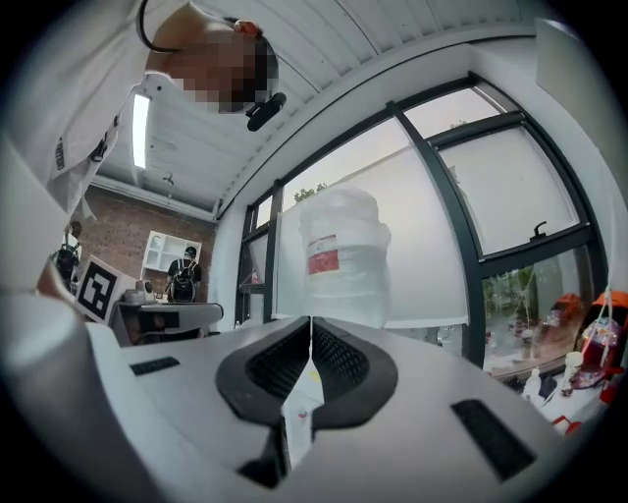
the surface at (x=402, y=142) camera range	93 centimetres
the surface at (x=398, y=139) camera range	96 centimetres
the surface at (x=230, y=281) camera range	208 centimetres
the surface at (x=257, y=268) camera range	206 centimetres
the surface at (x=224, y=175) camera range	213 centimetres
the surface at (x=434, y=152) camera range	68 centimetres
